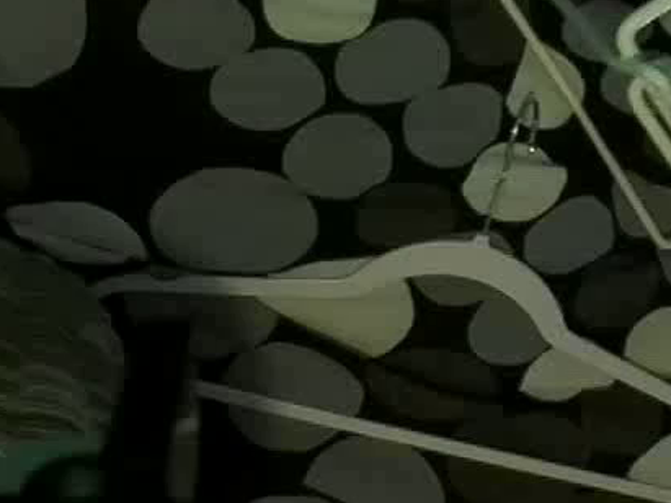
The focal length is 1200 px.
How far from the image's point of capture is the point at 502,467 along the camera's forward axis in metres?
0.737

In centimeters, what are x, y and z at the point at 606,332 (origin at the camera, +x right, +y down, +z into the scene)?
(15.7, 4.7, 70.5)

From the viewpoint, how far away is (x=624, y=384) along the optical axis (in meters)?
0.719

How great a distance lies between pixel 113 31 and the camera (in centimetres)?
59.3

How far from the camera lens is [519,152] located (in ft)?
2.120

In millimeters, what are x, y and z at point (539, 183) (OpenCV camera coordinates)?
(111, -37, 658)

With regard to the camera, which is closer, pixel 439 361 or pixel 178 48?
pixel 178 48

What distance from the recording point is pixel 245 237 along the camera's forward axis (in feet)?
2.151

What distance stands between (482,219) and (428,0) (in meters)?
0.131

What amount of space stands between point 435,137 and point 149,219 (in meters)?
0.160

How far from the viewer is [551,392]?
71.8cm

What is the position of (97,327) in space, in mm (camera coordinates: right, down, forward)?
(-125, 40, 621)

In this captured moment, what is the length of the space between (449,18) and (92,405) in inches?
10.33

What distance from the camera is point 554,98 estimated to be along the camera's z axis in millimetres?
634

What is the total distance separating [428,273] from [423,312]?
0.026m

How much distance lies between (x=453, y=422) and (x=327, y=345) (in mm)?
92

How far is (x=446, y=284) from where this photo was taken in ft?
2.230

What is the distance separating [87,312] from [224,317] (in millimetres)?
89

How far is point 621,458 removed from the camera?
0.740 m
